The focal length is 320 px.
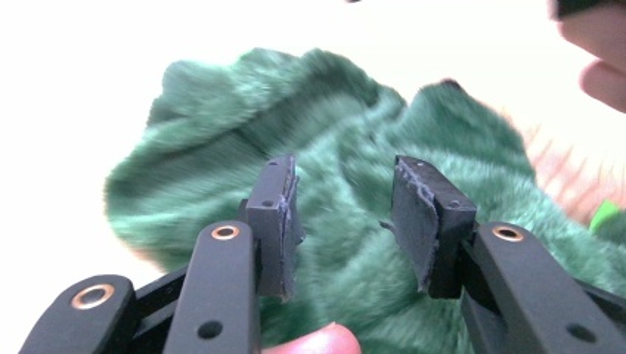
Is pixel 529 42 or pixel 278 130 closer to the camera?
pixel 278 130

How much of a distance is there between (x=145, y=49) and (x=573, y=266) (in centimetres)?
24.9

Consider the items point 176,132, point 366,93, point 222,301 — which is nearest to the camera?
point 222,301

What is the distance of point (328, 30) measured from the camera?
0.778ft

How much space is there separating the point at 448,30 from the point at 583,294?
26.0cm

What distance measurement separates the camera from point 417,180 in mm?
89

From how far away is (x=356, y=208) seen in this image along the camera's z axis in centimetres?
14.2

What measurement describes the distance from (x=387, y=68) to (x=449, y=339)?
17.4 centimetres

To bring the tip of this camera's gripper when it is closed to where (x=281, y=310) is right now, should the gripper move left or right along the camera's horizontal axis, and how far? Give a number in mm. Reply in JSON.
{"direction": "left", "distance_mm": 20}

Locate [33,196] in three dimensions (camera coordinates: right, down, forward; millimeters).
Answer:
(-117, 8, 133)

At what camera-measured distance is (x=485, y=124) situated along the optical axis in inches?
6.98

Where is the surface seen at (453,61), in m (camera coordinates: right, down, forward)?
(0.104, -0.086, 0.236)

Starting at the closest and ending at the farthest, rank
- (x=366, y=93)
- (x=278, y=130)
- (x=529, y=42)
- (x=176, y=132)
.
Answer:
(x=176, y=132) → (x=278, y=130) → (x=366, y=93) → (x=529, y=42)

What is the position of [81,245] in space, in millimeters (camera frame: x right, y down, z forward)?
(-90, 27, 124)

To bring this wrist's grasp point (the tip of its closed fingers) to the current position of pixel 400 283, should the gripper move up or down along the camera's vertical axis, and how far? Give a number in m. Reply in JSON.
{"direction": "down", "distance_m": 0.029}

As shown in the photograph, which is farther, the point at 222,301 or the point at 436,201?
the point at 436,201

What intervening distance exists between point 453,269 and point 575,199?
0.145 meters

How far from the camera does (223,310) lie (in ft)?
0.163

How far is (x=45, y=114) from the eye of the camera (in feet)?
0.519

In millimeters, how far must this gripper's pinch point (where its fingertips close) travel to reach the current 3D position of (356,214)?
28

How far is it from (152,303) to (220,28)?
0.671 ft

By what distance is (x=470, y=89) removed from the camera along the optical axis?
0.714ft

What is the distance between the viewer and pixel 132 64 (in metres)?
0.188

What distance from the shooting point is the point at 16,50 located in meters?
0.181

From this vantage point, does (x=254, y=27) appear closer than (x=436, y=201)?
No

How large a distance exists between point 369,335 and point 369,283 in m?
0.016

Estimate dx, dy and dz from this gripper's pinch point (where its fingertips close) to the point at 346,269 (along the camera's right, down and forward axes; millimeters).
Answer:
(2, 26, 4)
